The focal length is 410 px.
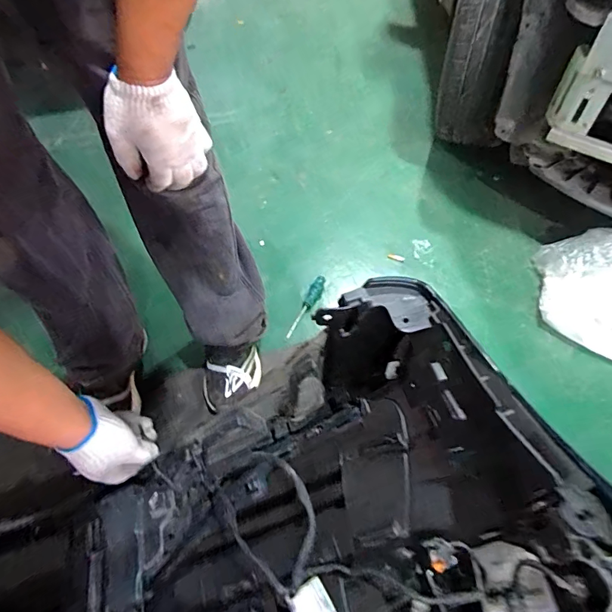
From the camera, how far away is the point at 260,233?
107.7cm

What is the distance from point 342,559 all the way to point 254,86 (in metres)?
1.620

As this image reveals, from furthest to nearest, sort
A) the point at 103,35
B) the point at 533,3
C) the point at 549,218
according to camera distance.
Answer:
the point at 549,218, the point at 533,3, the point at 103,35

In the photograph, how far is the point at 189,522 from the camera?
1.950 feet

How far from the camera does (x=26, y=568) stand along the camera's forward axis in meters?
0.685

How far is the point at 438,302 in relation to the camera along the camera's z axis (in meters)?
0.463

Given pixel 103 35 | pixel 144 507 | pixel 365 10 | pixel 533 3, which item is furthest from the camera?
pixel 365 10

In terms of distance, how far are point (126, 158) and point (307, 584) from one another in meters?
0.555

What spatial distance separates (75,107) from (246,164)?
56.4 centimetres

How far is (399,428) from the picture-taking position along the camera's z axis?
0.485 m

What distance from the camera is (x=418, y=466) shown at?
46.3 cm

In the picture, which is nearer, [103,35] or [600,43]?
[103,35]

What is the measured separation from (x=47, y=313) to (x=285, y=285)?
495 millimetres

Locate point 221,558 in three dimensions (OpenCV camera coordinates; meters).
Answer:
(-0.110, 0.329, 0.532)

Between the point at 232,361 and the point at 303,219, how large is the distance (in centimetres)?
49.7

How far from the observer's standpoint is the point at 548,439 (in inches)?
14.51

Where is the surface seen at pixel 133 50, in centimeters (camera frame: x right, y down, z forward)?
(-17.7, -26.3, 42.0)

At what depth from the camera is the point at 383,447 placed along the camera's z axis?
491mm

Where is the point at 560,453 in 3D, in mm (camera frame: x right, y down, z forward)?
(224, 130, 360)

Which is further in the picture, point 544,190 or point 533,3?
point 544,190

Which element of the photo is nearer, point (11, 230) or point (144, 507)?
point (11, 230)

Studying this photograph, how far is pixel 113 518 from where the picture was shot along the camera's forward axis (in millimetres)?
584

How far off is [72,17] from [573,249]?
1.010 meters
